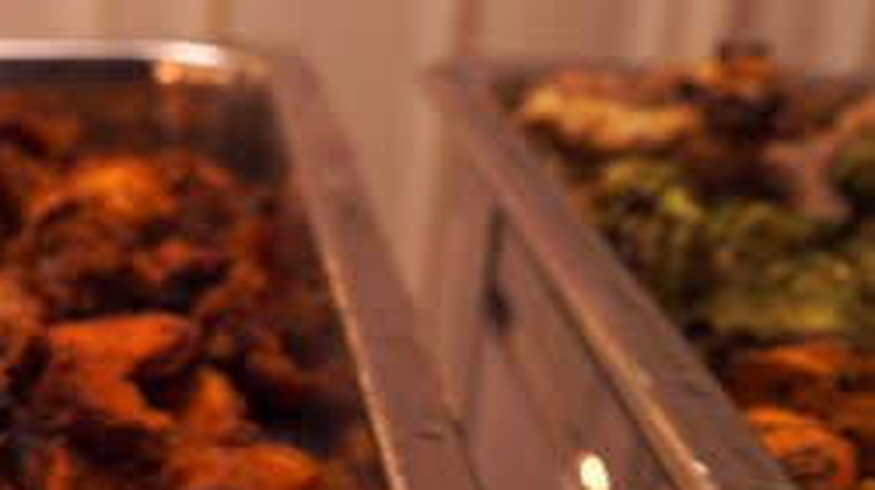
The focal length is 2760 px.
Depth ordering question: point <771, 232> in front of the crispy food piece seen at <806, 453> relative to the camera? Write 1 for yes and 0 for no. 0
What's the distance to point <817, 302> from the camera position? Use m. 0.891 m
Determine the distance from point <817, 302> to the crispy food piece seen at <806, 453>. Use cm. 12.7 cm
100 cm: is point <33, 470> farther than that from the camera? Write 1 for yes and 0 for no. 0
